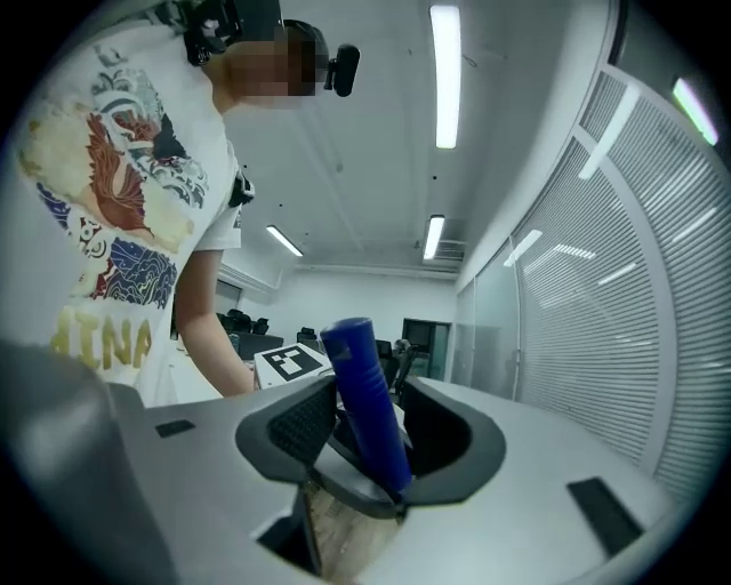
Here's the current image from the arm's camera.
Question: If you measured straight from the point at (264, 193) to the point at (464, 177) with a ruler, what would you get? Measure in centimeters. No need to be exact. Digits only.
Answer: 377

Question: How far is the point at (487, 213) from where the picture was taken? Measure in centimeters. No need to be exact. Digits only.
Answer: 236

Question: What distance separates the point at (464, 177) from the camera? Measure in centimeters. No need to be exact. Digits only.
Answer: 217

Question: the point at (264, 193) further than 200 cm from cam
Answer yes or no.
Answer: yes

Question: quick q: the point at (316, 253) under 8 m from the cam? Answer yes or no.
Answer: yes

